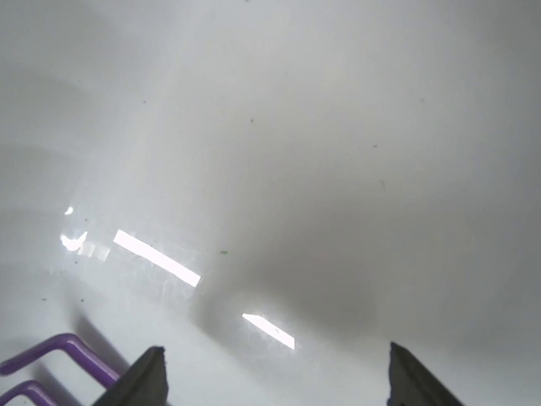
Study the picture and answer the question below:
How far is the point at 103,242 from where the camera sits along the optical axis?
10.9cm

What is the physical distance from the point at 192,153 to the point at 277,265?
0.161 ft

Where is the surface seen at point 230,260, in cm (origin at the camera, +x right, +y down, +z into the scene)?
(-1.5, 2.0, 10.7)

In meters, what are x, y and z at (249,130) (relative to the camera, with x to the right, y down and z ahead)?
(-0.007, -0.023, 0.097)

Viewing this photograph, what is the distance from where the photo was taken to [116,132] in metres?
0.10

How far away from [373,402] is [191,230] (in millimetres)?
96

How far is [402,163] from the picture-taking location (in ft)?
0.31

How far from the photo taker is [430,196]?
9.6 cm

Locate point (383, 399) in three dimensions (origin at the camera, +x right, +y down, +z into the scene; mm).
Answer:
(45, 72, 112)

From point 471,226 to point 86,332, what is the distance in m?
0.15

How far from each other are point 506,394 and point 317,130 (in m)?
0.12

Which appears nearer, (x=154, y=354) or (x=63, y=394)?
(x=154, y=354)

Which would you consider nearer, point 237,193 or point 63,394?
point 237,193

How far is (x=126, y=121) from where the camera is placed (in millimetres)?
95

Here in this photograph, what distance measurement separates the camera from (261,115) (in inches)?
3.76

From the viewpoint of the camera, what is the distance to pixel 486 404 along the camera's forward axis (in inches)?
4.25

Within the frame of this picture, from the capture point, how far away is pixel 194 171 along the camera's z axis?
0.331 feet

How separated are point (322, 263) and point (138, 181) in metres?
0.07

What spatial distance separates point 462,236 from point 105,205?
0.13m

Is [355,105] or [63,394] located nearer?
[355,105]

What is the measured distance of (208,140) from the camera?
9.8 cm
